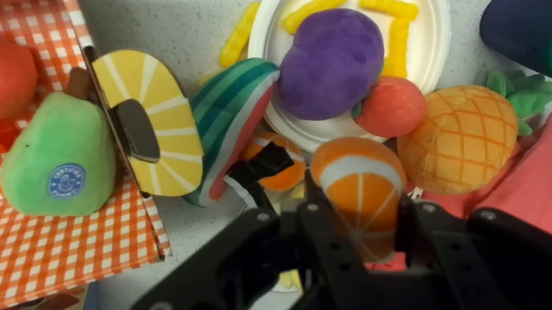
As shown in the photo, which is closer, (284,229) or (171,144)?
(284,229)

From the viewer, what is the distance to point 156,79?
15.6 centimetres

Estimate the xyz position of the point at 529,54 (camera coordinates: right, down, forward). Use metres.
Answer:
(0.201, -0.080, 0.273)

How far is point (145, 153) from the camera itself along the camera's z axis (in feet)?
0.593

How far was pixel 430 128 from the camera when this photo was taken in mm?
267

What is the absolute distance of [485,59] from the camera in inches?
13.21

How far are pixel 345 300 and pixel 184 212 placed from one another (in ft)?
0.872

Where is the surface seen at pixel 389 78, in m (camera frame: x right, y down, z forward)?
(0.086, -0.059, 0.262)

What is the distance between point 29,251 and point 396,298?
9.31 inches

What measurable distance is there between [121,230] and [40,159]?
0.065m

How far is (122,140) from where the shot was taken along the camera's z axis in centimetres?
18.2

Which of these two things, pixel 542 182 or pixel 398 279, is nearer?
pixel 398 279

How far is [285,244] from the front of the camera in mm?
120

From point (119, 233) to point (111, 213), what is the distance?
0.021 metres

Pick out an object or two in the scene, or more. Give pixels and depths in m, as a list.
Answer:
- pineapple (458, 140): 0.260 m
- green pear (61, 159): 0.211 m
- white plate (441, 21): 0.286 m
- toy (360, 168): 0.144 m
- purple plush (330, 64): 0.230 m
- watermelon slice (233, 125): 0.231 m

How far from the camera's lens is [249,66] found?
0.764 feet

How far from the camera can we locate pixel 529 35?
10.53 inches

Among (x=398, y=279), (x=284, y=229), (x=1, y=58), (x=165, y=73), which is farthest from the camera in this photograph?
(x=1, y=58)
